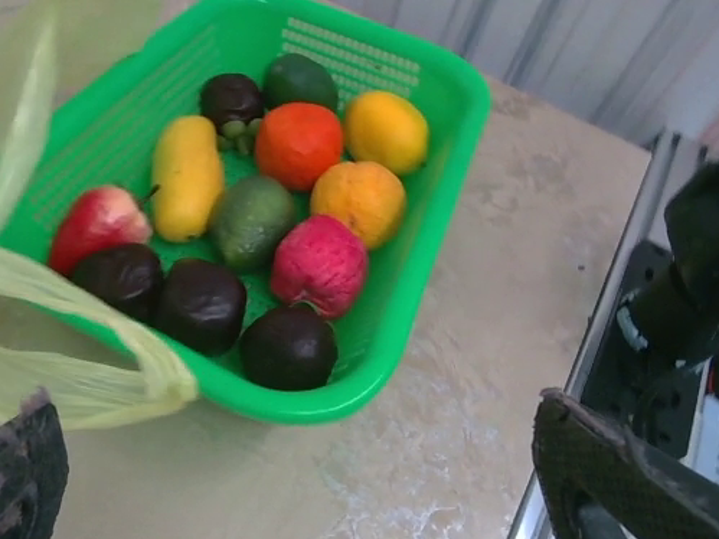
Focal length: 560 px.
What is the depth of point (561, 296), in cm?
45.8
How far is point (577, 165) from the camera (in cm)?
57.2
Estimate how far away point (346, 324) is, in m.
0.374
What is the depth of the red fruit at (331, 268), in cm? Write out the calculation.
True size ≈ 6.0 cm
Edge pixels: (278, 249), (363, 280)
Apparent size = √((363 − 278)² + (280 − 249)²) = 90 px
Distance = focal length × true size / apparent size = 560 × 6.0 / 90 = 37.3 cm
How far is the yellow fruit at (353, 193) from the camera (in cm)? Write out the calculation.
True size ≈ 6.8 cm
Edge pixels: (323, 174), (399, 222)
Apparent size = √((399 − 323)² + (222 − 174)²) = 90 px
Distance = focal length × true size / apparent size = 560 × 6.8 / 90 = 42.3 cm
